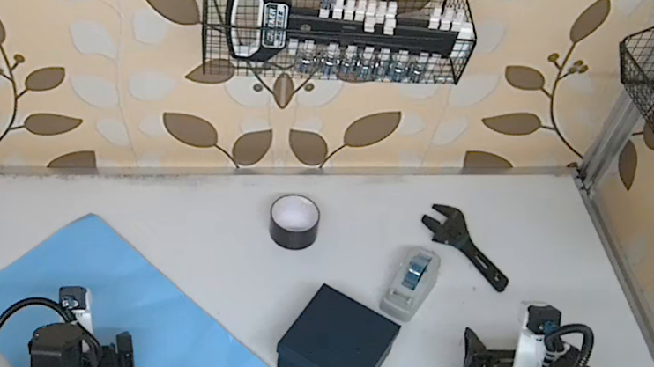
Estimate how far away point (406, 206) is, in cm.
117.3
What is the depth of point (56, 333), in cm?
76.0
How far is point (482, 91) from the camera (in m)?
1.126
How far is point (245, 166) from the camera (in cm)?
125.7
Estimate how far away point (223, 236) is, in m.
1.135
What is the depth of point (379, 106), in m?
1.148
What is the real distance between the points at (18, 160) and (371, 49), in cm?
72.2
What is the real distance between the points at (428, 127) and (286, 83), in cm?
28.1
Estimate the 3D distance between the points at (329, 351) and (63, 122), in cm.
64.2
